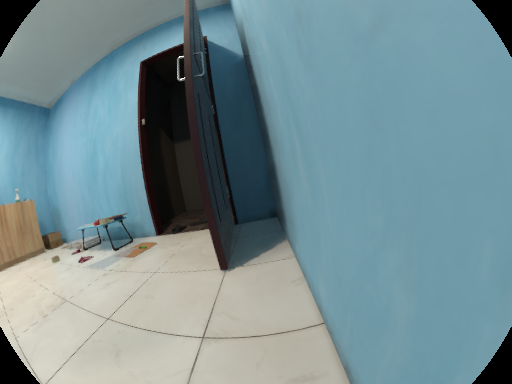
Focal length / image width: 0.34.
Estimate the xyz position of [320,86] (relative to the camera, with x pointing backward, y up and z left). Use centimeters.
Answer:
(-17.3, 12.7, -7.8)

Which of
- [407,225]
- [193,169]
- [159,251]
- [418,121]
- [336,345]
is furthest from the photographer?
[193,169]

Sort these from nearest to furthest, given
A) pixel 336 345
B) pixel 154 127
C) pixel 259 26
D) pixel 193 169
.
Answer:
pixel 336 345
pixel 259 26
pixel 154 127
pixel 193 169

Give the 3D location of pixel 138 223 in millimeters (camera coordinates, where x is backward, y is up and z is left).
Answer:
(-1514, -329, 1228)

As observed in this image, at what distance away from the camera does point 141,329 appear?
1.084 feet

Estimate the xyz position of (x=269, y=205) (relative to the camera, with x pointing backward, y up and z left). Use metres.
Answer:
(-1.479, -0.115, -0.115)

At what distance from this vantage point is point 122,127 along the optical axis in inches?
56.13

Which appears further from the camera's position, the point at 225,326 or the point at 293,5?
the point at 225,326

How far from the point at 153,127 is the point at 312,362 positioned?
301.2 centimetres

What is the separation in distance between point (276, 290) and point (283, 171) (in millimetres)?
419

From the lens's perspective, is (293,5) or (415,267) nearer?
(415,267)

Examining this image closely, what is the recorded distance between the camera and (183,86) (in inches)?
114.34

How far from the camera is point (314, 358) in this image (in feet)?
0.733

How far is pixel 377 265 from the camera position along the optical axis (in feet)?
0.411

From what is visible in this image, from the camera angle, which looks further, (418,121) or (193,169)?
(193,169)

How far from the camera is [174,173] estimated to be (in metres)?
2.881

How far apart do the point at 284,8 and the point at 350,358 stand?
0.573m

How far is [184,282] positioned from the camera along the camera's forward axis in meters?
0.631

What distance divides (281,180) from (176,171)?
275.7 cm

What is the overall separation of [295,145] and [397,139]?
0.969 ft

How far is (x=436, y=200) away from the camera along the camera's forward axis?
5.9 cm

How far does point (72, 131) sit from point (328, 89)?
317.3 centimetres

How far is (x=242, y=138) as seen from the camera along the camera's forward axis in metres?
1.431
